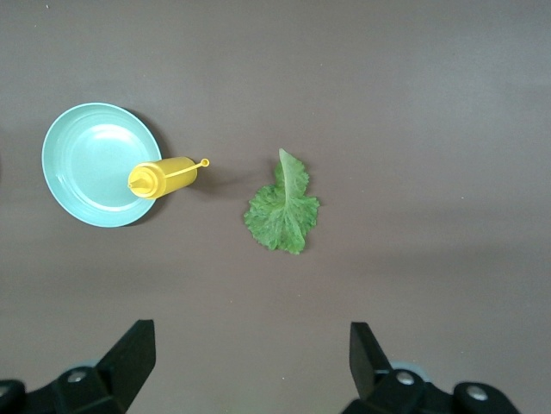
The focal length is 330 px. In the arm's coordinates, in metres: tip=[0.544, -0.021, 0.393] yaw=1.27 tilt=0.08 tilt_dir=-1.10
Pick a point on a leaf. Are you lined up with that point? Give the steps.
Leaf: at (280, 217)
Spot straight below the gripper: (282, 204)
Error right in the image ≈ -0.004 m
Error up in the image ≈ -0.022 m
Image right, in the arm's axes = (cos(yaw), sin(yaw)) = (cos(1.27), sin(1.27)) = (0.296, 0.955)
Image up, in the arm's axes = (-sin(yaw), cos(yaw)) = (-0.955, 0.296)
Move = error right * image right + error up * image up = -0.004 * (0.296, 0.955) + (-0.022) * (-0.955, 0.296) = (0.020, -0.010) m
Target = tip + move = (0.544, -0.021) + (0.020, -0.010) = (0.564, -0.031) m
Length of the move = sqrt(0.020^2 + (-0.010)^2) = 0.022 m
Lined up (within 0.02 m)? 0.022 >= 0.02, so no
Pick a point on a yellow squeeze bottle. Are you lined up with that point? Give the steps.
Yellow squeeze bottle: at (156, 178)
Spot straight below the gripper: (282, 204)
Error right in the image ≈ -0.148 m
Error up in the image ≈ 0.053 m
Image right, in the arm's axes = (cos(yaw), sin(yaw)) = (cos(1.27), sin(1.27)) = (0.296, 0.955)
Image up, in the arm's axes = (-sin(yaw), cos(yaw)) = (-0.955, 0.296)
Move = error right * image right + error up * image up = -0.148 * (0.296, 0.955) + 0.053 * (-0.955, 0.296) = (-0.094, -0.126) m
Target = tip + move = (0.544, -0.021) + (-0.094, -0.126) = (0.450, -0.147) m
Length of the move = sqrt((-0.094)^2 + (-0.126)^2) = 0.157 m
Lined up (within 0.02 m)? 0.157 >= 0.02, so no
